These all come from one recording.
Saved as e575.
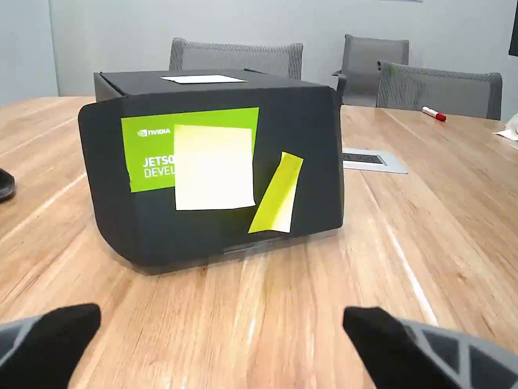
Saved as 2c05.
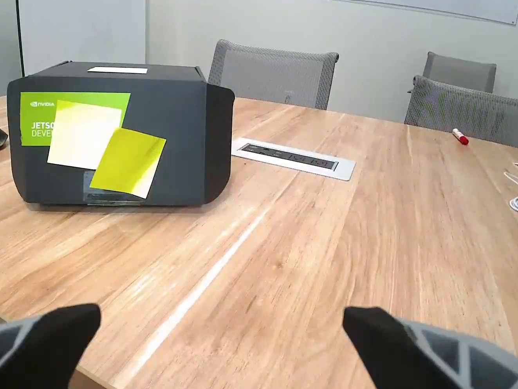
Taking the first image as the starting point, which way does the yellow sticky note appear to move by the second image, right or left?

left

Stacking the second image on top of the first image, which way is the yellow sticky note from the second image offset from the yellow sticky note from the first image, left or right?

left

